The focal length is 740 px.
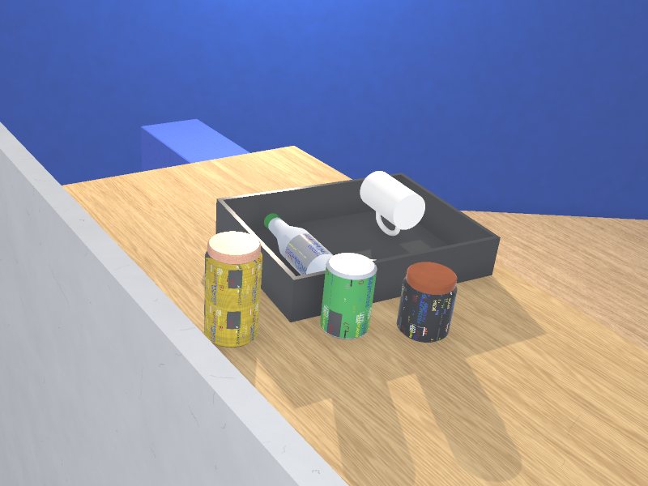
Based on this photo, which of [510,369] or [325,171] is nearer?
[510,369]

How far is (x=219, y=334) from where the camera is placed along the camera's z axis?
1035 mm

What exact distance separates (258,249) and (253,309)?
0.294 ft

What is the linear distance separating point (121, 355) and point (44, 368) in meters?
0.24

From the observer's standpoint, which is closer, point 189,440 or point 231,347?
point 189,440

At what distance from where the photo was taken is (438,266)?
1111 mm

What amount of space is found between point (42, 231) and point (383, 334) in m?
0.61

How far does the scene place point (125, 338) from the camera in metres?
0.50

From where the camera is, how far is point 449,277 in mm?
1083

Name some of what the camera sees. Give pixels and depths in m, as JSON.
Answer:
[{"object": "jar", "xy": [232, 288], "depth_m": 0.998}, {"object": "can", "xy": [347, 296], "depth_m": 1.053}, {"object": "mug", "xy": [392, 202], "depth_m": 1.321}]

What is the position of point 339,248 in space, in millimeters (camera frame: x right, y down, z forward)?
(29, 10, 1340)

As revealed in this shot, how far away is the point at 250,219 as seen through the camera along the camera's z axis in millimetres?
1357

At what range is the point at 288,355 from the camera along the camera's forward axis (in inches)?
41.21

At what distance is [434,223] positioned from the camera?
1.42 m

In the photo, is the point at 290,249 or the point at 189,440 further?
the point at 290,249

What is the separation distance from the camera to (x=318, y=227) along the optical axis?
1408mm

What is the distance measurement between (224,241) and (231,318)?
4.21 inches

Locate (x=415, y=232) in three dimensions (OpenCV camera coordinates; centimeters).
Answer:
(17.6, -2.1, 142.6)
